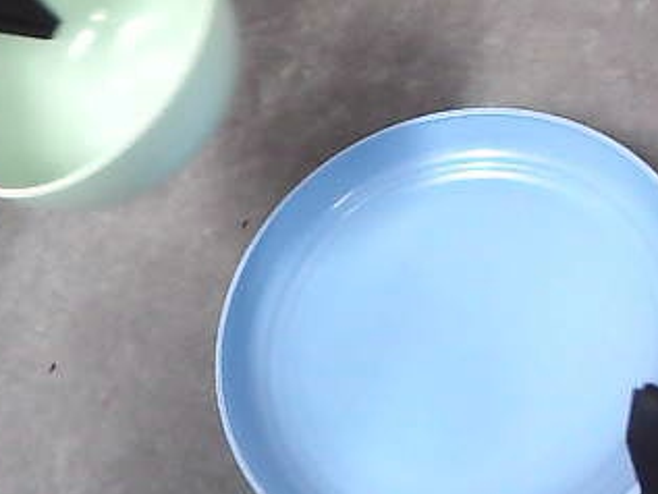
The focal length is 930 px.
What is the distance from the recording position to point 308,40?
516 mm

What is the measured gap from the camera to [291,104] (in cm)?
49.6

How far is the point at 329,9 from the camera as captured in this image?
522mm

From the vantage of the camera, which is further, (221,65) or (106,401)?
(106,401)

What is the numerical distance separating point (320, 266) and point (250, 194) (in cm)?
7.4

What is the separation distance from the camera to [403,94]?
0.470 m

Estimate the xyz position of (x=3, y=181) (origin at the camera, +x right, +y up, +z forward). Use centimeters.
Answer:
(-13.4, 2.7, 37.7)

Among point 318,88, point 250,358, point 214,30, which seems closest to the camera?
point 214,30

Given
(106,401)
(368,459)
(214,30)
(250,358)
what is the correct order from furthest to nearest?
(106,401)
(250,358)
(368,459)
(214,30)

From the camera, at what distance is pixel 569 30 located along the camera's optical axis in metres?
0.449

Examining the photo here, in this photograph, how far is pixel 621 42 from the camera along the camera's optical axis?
0.435 metres

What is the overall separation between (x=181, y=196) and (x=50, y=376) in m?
0.114

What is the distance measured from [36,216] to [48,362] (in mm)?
99

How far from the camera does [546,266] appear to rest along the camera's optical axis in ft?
1.272

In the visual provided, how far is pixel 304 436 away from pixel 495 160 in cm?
14.5

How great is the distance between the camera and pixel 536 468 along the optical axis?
0.351 metres

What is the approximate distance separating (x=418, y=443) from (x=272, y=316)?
87mm

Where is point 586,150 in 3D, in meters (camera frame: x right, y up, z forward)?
(0.105, 0.040, 0.387)

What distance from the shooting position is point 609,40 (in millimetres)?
438

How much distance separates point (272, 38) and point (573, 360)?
0.859ft

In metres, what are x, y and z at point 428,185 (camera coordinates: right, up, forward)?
(0.045, 0.028, 0.424)

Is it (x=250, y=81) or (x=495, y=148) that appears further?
(x=250, y=81)

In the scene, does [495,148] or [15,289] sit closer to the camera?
[495,148]
